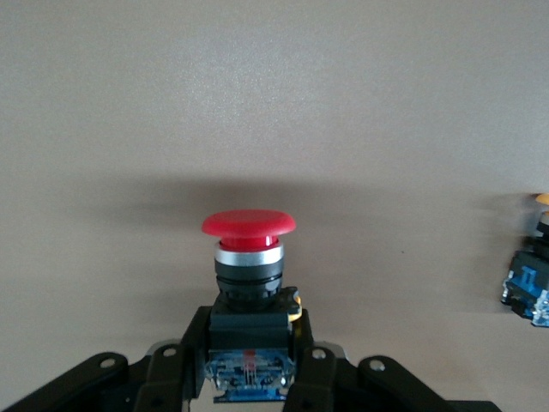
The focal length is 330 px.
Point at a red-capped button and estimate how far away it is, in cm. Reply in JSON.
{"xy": [246, 229], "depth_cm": 13.4}
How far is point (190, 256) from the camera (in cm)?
20.8
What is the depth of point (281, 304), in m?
0.140
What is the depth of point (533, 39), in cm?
19.6
